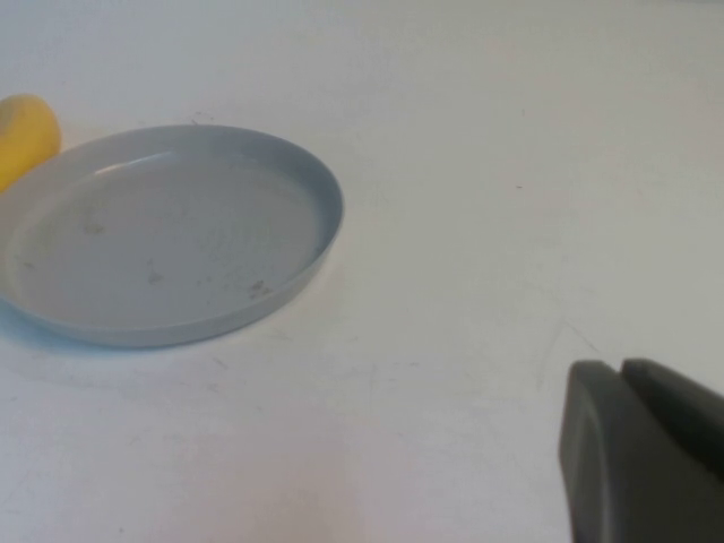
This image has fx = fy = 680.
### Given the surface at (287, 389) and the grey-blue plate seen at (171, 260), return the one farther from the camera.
The grey-blue plate seen at (171, 260).

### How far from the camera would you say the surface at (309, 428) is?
28.8 cm.

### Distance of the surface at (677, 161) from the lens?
43.7 cm.

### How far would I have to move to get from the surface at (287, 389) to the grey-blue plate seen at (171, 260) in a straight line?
10.7 cm.

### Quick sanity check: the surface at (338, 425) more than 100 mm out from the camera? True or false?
True.

